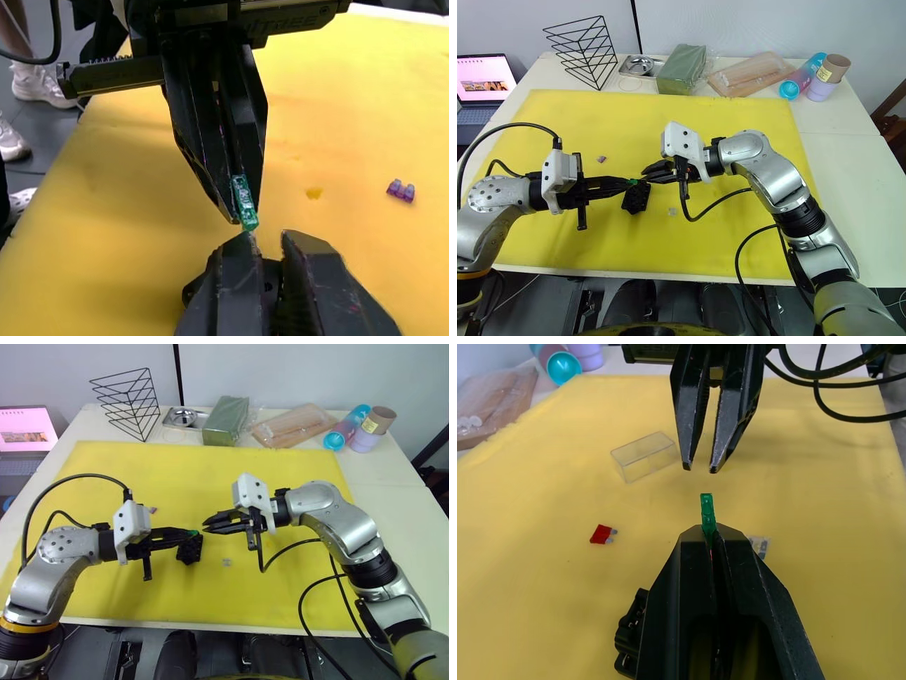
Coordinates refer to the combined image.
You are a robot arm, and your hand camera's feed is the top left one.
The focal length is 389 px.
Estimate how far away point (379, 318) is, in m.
0.067
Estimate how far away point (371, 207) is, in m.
0.268
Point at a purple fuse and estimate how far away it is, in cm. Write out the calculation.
Location: (400, 189)
Edges: (390, 184), (413, 195)
Size in pixels = sqrt((413 - 390)^2 + (195 - 184)^2) = 25 px
Real size ≈ 1.8 cm
Distance = focal length * real size / size in pixels = 389 * 1.8 / 25 = 28.0 cm
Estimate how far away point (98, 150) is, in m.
0.285
